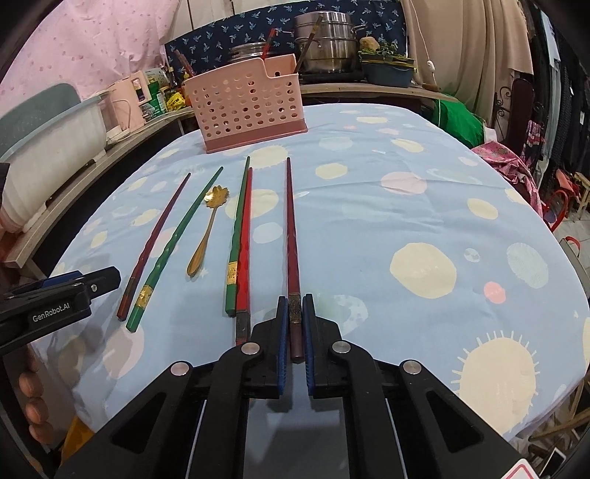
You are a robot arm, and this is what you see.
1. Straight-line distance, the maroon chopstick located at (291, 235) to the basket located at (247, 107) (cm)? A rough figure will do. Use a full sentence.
The maroon chopstick located at (291, 235) and the basket located at (247, 107) are 27 cm apart.
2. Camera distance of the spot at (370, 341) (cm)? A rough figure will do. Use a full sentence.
The distance between the camera and the spot at (370, 341) comes out to 11 cm.
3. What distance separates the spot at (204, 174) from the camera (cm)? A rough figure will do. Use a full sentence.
Along the camera's viewing axis, the spot at (204, 174) is 29 cm out.
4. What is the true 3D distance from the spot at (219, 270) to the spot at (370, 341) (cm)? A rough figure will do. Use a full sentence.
Going straight from the spot at (219, 270) to the spot at (370, 341) covers 11 cm.
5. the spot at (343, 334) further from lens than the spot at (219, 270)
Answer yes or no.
no
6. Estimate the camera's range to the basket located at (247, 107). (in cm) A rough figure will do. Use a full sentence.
From the lens, the basket located at (247, 107) is about 31 cm away.
